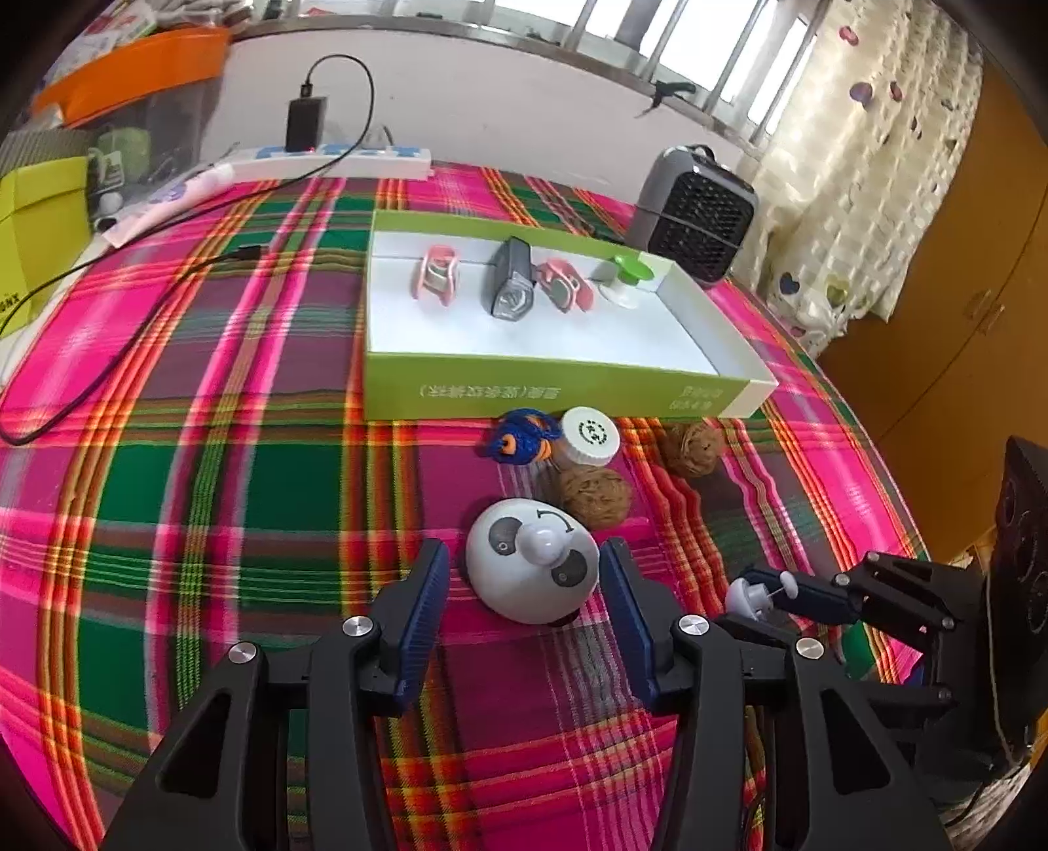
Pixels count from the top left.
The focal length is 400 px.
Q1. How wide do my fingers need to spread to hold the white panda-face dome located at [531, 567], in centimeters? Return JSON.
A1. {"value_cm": 4.5}

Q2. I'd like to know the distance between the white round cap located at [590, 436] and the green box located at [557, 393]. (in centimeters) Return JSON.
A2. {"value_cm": 2.4}

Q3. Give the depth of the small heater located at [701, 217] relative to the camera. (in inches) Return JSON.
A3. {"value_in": 11.8}

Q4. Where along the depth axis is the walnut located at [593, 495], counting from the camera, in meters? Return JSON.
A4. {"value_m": 0.141}

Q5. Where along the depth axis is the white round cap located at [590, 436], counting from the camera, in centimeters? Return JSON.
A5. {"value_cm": 16.3}

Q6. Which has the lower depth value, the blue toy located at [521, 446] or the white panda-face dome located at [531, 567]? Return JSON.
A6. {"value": "white panda-face dome"}

